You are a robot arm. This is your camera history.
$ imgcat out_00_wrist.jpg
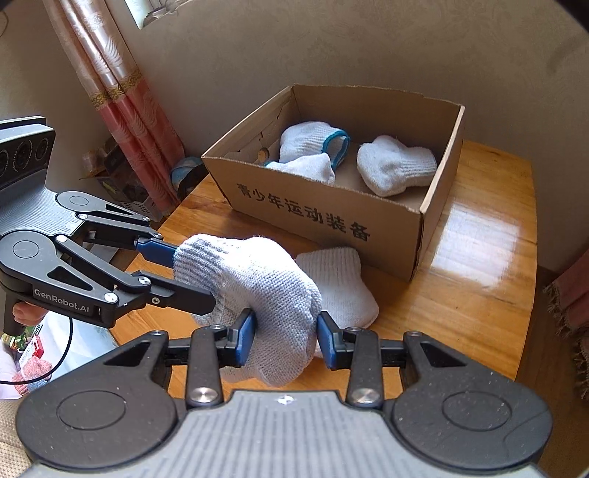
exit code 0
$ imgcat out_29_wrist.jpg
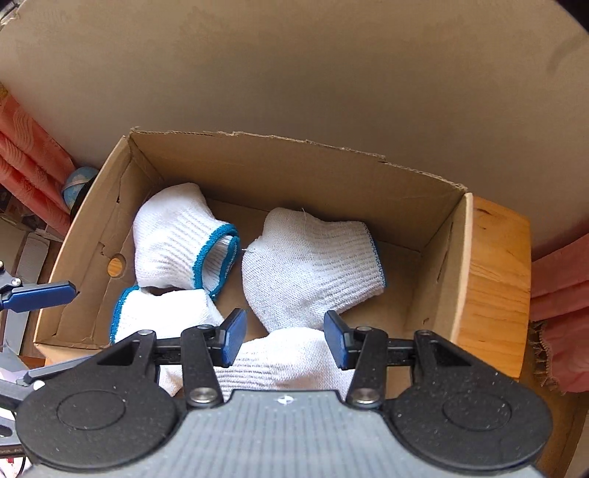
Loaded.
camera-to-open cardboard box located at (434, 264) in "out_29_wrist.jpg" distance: 0.173 metres.
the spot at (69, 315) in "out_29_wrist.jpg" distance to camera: 0.191 metres.
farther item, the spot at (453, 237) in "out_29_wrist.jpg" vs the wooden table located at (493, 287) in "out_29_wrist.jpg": The wooden table located at (493, 287) in "out_29_wrist.jpg".
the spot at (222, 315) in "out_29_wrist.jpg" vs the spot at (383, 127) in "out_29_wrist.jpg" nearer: The spot at (222, 315) in "out_29_wrist.jpg".
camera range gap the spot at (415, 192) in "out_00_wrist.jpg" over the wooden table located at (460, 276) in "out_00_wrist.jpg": 0.078 metres.
